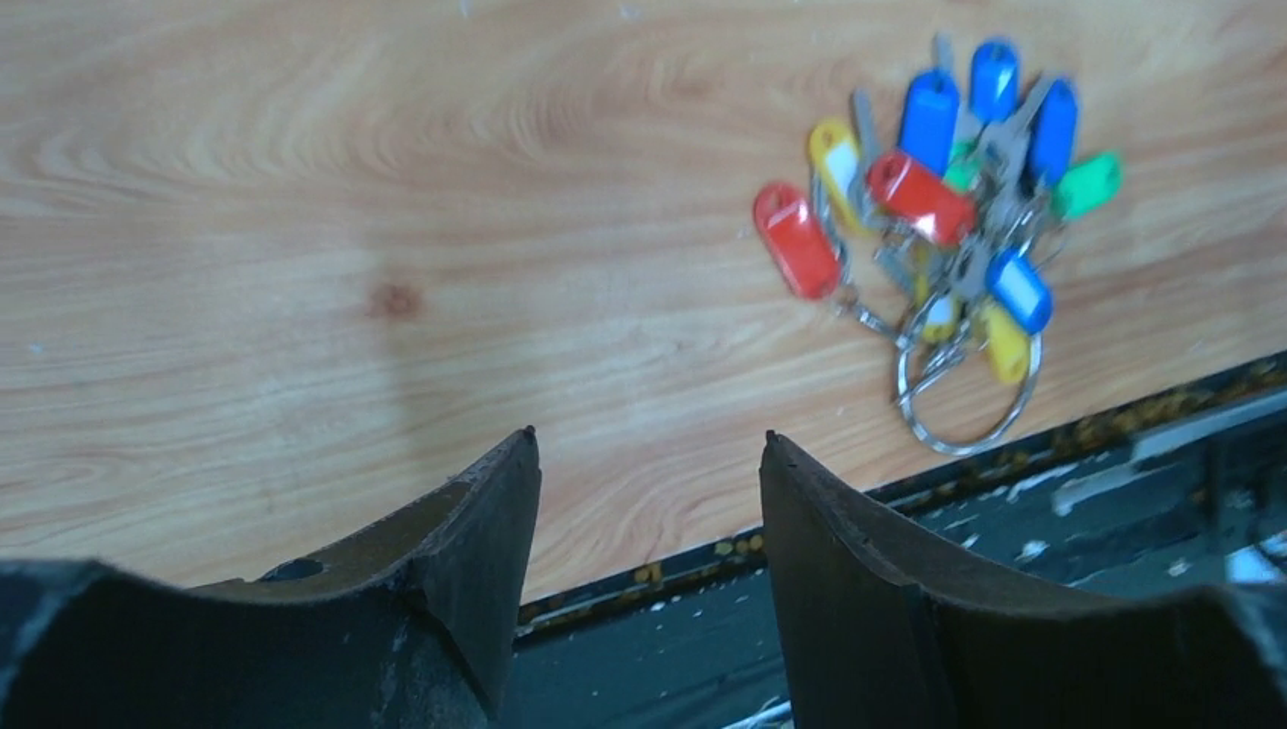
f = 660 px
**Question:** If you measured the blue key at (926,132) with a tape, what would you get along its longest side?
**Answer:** 4.0 centimeters

